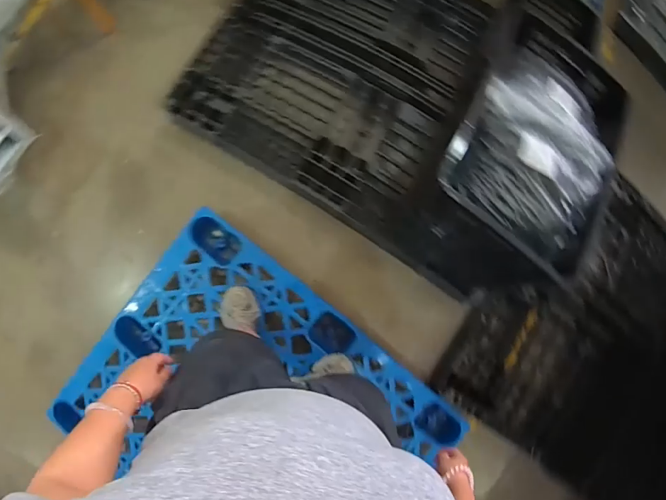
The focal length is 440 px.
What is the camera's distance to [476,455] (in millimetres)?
1414

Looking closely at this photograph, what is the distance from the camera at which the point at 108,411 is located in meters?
0.464

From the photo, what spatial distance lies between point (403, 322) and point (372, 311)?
114 mm

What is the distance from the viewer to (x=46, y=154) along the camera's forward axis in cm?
144.9

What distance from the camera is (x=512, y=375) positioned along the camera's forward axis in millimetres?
1384

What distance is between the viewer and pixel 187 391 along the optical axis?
0.520m

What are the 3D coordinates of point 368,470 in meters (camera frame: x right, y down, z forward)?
(0.031, 0.136, 0.253)

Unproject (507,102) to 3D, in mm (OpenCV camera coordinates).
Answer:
(378, -291, 819)

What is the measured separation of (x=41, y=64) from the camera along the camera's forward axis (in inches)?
56.21

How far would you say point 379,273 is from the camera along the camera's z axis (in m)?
1.441

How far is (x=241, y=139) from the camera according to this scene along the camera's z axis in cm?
141.6

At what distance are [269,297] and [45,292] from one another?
0.991m

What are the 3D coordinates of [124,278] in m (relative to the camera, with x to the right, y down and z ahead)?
(-0.792, 0.111, 1.535)

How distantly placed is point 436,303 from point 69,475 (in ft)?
3.993

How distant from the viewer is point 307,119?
1.430 m
